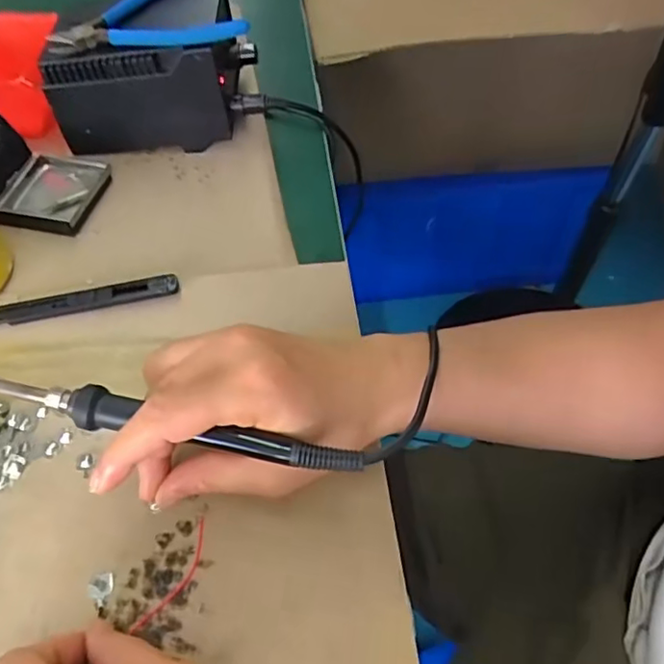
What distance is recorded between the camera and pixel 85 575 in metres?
0.296

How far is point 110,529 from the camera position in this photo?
0.310 m

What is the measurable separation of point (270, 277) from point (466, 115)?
0.573 meters

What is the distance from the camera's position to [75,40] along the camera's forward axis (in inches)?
17.22

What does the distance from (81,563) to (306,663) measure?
0.124 m

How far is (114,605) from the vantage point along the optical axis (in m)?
0.288

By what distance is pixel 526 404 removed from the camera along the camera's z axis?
34.6 centimetres

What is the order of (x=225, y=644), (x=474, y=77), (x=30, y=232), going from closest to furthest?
(x=225, y=644), (x=30, y=232), (x=474, y=77)

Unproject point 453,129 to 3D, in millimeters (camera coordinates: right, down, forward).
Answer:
(176, -297, 891)

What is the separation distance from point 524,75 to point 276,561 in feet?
2.346

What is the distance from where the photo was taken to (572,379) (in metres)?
0.349

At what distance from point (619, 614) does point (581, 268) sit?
26.86 inches

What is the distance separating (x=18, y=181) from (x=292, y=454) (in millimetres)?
341

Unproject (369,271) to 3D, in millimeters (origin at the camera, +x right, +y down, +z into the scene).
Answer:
(77, -130, 1296)

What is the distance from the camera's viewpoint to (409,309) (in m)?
1.407

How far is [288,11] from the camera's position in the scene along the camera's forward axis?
68.7 centimetres

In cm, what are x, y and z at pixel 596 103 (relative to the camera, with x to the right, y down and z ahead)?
(36.0, -31.4, 85.3)

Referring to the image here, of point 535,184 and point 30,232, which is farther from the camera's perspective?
point 535,184

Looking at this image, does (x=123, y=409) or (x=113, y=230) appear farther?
(x=113, y=230)

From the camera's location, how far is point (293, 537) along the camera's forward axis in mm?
312

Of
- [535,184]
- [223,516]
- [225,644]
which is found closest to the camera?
[225,644]
